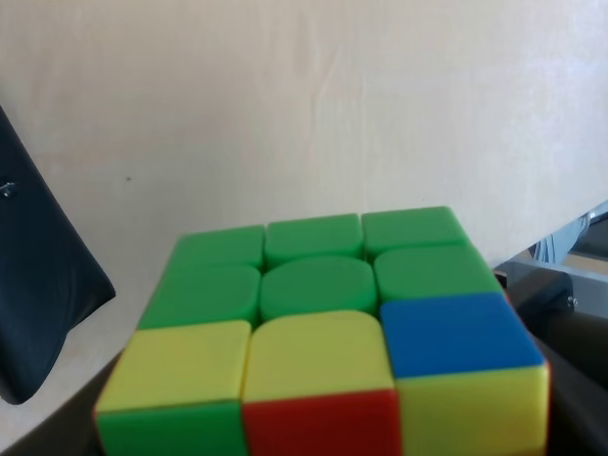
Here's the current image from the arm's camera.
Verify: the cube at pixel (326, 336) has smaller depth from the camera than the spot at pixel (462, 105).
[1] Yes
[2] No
1
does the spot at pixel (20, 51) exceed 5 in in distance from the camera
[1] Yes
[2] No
1
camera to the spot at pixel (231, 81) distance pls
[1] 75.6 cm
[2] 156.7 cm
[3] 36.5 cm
3
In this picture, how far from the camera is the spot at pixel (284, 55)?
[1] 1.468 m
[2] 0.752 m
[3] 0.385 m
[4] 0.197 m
3
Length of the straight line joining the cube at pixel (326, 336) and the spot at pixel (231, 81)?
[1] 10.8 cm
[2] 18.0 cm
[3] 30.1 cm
3
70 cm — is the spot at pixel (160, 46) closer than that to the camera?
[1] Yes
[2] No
1
